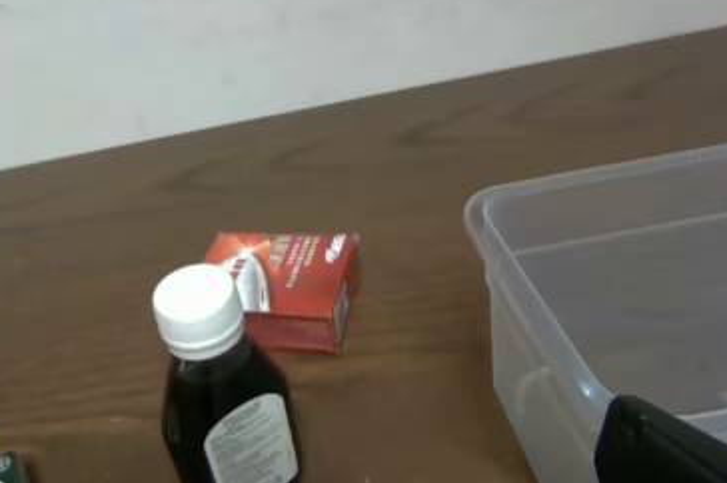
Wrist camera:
Query: How far forward, along the gripper's axis, is the red box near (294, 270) from the tips of the jaws?
Result: The fingertips would come level with the red box after a forward move of 9.0 in.
Query: how much further does the gripper need to advance to be level with the white cap
Result: Measured along the approach axis, the fingertips are short of the white cap by 4.5 in.
Query: How far do I need to slide sideways to line up with the white cap?
Result: Measured sideways from the fingers, the position of the white cap is 1.0 in to the left.
Query: Should you shift left or right to be lined up with the red box?
Result: To grasp the red box, the jaws have to slide right.
